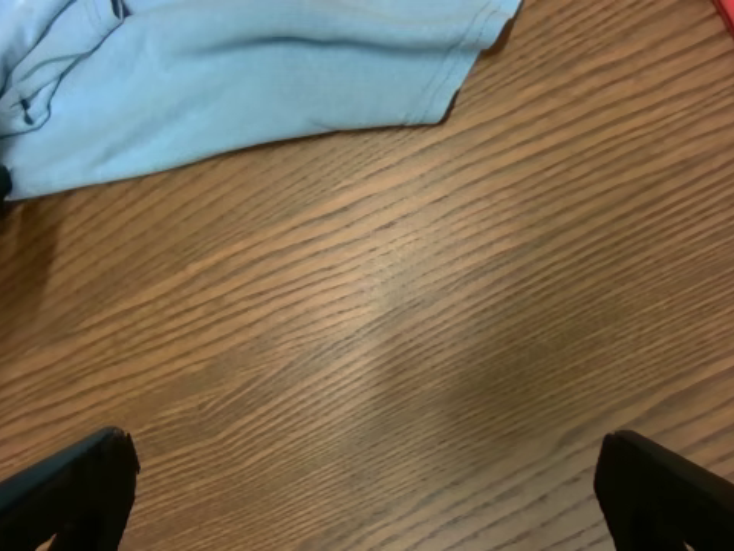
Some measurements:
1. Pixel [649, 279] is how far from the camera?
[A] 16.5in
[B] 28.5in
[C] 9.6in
C
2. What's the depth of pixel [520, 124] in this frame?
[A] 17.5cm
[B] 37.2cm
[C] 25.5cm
C
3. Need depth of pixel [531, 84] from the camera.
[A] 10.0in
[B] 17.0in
A
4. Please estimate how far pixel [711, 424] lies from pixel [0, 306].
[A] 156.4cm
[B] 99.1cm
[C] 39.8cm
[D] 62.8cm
C
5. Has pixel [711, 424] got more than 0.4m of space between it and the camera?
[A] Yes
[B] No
B
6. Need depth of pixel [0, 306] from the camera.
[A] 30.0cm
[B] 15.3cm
A
